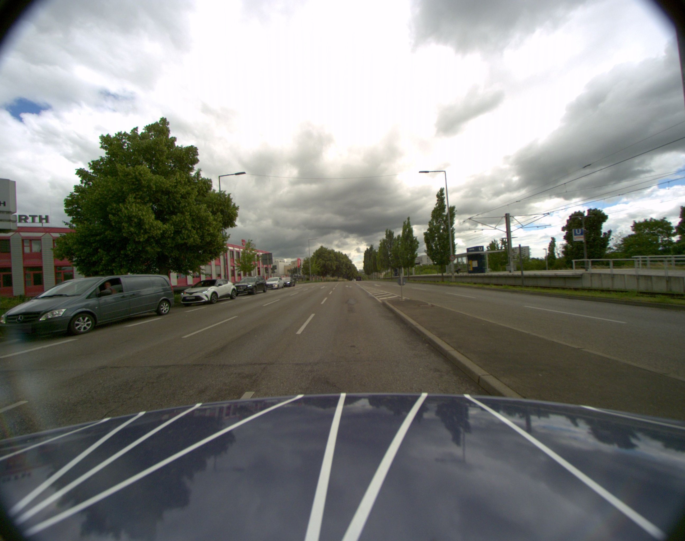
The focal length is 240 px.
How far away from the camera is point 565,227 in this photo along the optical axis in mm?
42151

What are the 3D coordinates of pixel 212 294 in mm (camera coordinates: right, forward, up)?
(-7816, 14275, -1283)

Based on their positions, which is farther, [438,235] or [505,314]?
[438,235]

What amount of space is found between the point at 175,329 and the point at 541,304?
1414cm

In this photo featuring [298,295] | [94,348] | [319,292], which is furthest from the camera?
[319,292]

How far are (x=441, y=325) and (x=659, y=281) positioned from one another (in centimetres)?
1557

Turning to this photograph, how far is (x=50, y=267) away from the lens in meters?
25.2

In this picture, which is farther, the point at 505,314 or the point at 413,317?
the point at 505,314

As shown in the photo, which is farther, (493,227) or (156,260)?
(493,227)

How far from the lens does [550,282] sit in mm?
19344

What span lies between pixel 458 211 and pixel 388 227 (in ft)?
76.0

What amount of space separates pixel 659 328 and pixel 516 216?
77.8 feet

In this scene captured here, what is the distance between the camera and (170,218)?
47.5ft

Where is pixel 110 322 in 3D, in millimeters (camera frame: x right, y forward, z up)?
(-7991, 8253, -1700)

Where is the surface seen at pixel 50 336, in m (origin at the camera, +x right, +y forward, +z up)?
(-8.17, 6.71, -1.75)

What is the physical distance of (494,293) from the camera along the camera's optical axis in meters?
15.0

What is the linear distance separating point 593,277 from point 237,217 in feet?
82.9

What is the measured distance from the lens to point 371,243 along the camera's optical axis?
75814 millimetres

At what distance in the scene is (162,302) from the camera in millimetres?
10714

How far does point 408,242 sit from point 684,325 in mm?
30867

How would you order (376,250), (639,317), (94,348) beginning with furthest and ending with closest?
(376,250)
(639,317)
(94,348)

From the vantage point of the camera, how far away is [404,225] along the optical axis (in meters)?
37.3

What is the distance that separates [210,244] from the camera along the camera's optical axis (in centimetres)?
1617
